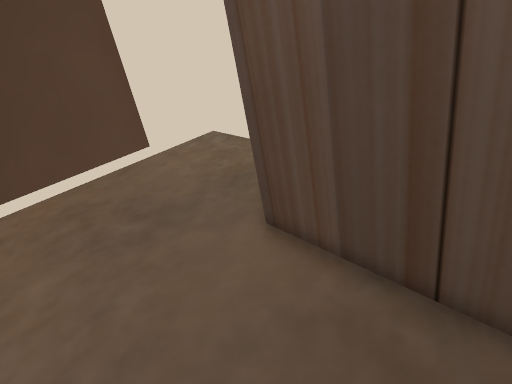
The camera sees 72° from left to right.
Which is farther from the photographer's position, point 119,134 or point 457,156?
point 119,134

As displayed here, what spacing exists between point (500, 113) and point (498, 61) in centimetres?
4.2

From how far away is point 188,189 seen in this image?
0.843 m

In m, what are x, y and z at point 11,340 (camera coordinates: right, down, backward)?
(-0.347, 0.211, -0.498)

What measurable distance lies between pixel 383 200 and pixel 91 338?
42.4cm

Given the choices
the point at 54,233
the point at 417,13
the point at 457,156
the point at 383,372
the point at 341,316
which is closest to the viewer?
the point at 417,13

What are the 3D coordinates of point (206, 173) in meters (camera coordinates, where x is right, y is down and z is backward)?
(-0.128, -0.048, -0.910)

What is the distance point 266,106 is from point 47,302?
18.17 inches

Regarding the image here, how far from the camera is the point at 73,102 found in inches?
40.18

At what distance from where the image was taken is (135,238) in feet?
2.249

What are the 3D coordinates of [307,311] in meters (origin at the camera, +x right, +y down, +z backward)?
(0.066, 0.154, -0.452)

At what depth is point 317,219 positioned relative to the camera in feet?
1.755

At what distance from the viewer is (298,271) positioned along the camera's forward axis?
521 mm

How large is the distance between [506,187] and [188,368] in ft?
1.246

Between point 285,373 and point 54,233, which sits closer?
point 285,373

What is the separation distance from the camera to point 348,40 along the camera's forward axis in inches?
14.54

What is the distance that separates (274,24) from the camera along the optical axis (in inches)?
17.12

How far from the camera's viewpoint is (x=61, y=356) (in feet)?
1.499

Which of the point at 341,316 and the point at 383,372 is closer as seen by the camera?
the point at 383,372

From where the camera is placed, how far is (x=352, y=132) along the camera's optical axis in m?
0.416

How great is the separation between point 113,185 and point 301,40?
27.93 inches

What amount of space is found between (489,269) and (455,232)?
0.157 ft

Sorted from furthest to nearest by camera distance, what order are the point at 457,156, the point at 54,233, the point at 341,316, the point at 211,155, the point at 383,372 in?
the point at 211,155, the point at 54,233, the point at 341,316, the point at 383,372, the point at 457,156
